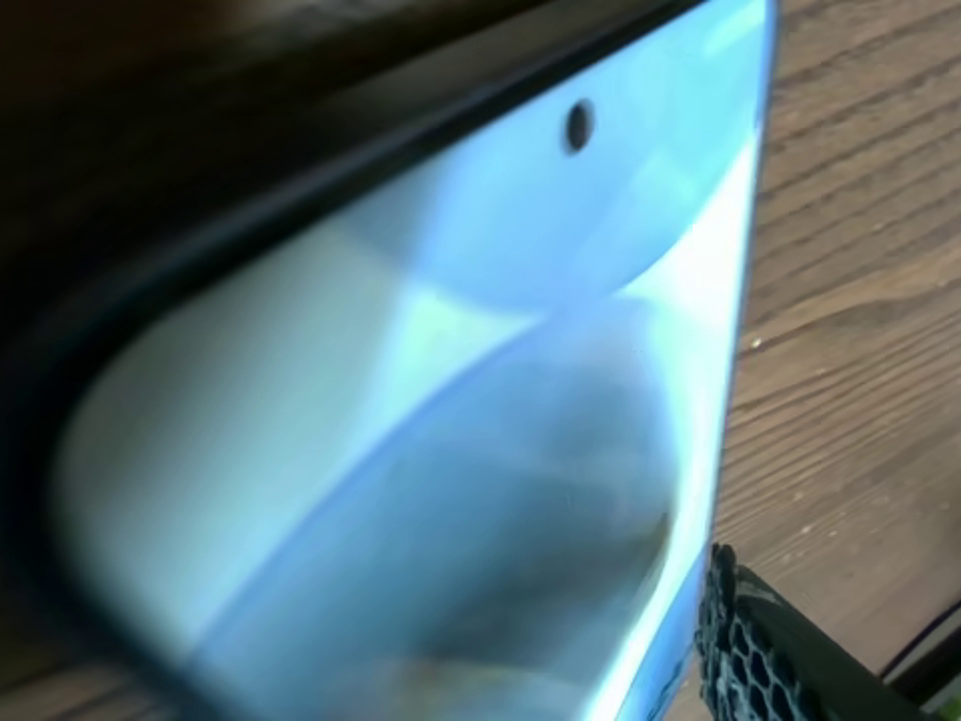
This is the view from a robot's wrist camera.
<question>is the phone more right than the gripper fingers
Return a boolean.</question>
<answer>False</answer>
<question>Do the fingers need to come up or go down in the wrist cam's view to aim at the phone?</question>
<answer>Up</answer>
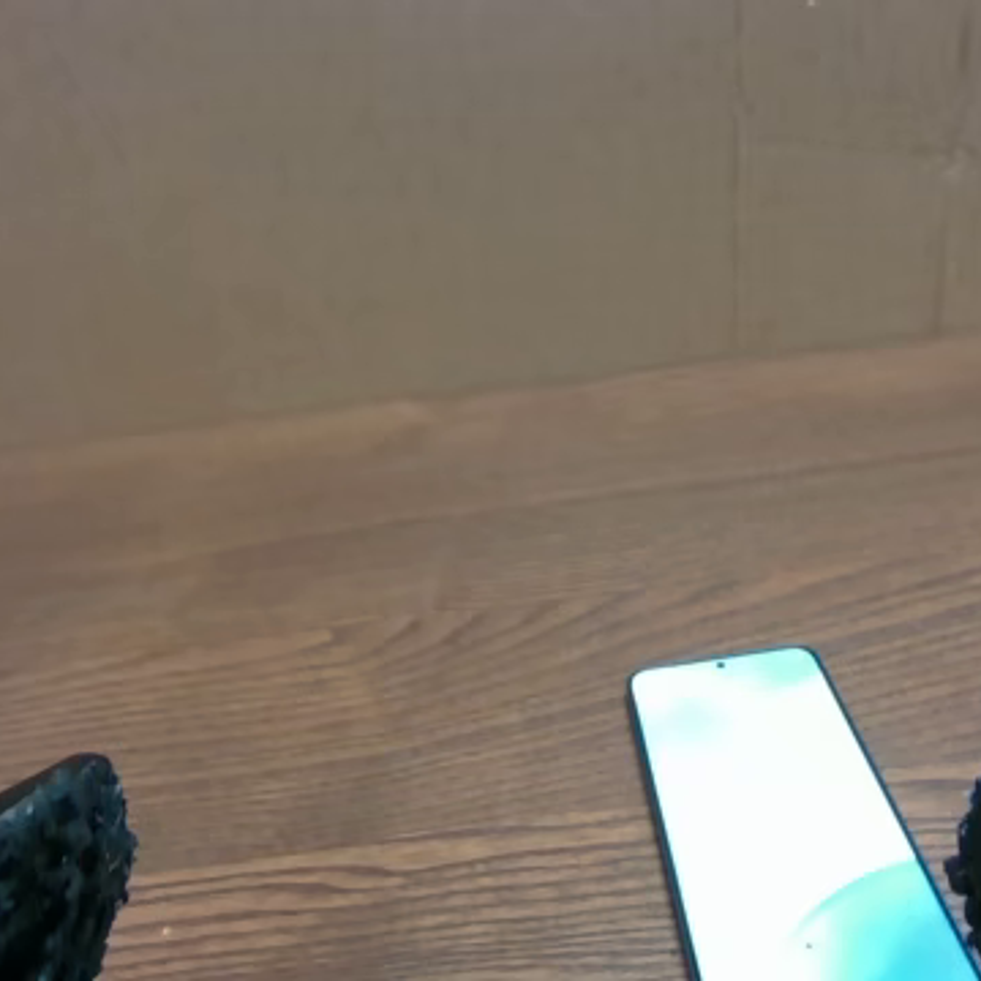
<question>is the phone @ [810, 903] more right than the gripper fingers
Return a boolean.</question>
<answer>True</answer>
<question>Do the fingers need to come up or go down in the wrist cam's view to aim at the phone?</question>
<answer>Down</answer>
